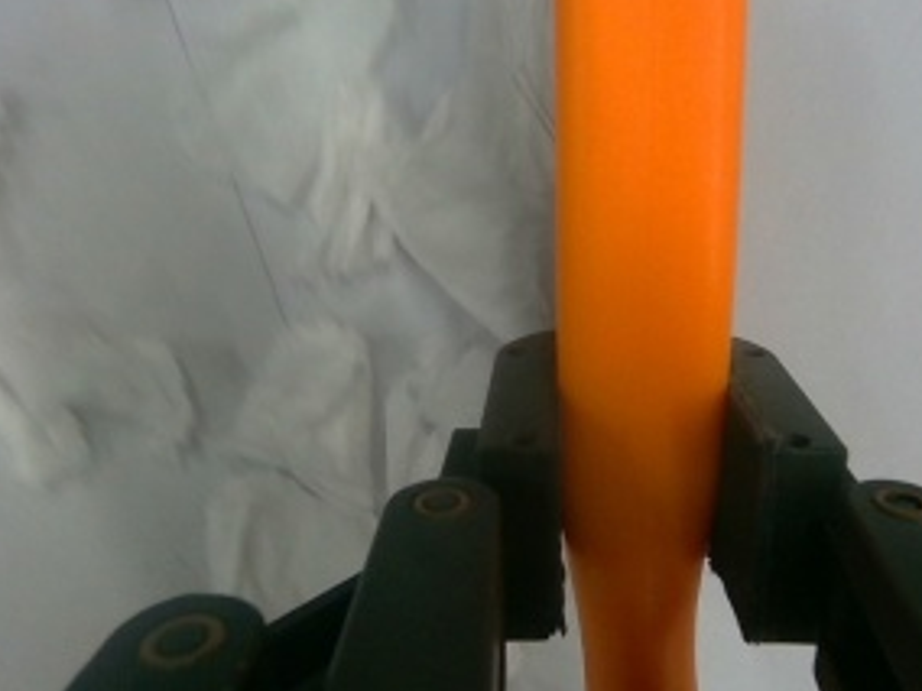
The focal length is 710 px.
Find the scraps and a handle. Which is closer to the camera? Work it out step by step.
Scraps: at (24, 403), depth: about 14.3 cm
Handle: at (644, 160), depth: about 7.9 cm
Comparison: 7.9 < 14.3
Answer: handle
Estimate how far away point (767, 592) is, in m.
0.078
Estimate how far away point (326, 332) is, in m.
0.152
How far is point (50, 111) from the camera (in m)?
0.146
